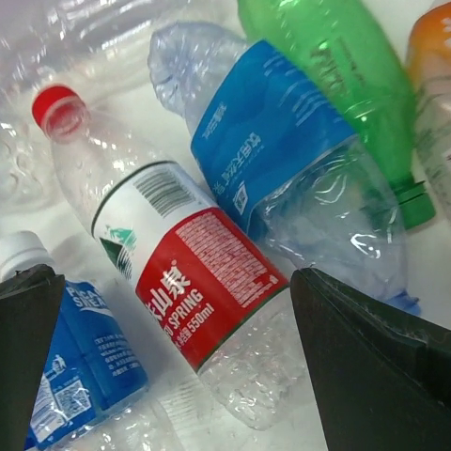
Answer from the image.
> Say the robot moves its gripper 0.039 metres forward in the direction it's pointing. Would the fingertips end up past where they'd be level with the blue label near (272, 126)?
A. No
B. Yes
A. No
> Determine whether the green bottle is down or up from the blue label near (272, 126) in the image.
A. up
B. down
A. up
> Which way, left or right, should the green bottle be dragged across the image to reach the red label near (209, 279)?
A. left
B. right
A. left
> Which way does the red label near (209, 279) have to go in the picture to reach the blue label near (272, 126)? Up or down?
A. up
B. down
A. up
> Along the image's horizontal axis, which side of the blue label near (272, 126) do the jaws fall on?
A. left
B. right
A. left
